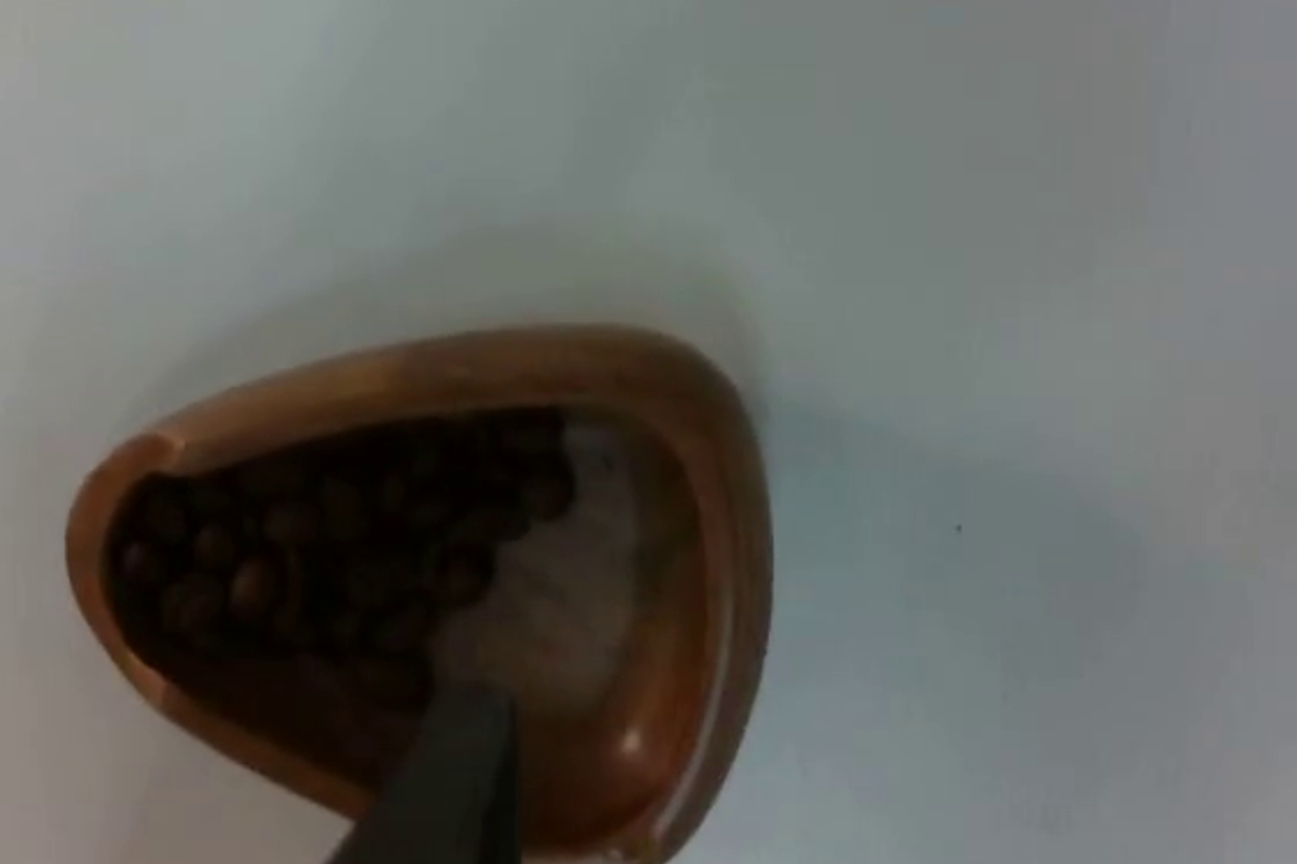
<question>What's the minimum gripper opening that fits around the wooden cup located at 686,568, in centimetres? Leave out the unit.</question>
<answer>8.5</answer>
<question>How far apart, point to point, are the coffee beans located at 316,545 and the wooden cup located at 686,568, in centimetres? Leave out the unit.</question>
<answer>5.1</answer>
